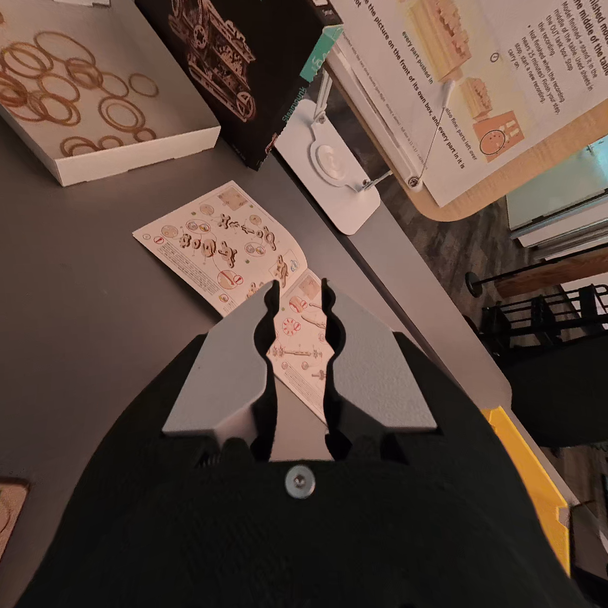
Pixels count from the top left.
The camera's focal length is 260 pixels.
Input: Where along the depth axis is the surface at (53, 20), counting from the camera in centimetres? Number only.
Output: 25
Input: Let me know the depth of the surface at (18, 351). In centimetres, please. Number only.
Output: 18
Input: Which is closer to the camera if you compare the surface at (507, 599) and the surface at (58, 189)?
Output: surface at (507, 599)
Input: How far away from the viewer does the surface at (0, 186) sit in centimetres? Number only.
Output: 20
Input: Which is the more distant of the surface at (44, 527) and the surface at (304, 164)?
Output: surface at (304, 164)
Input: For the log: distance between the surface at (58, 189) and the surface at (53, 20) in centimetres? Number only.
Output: 19
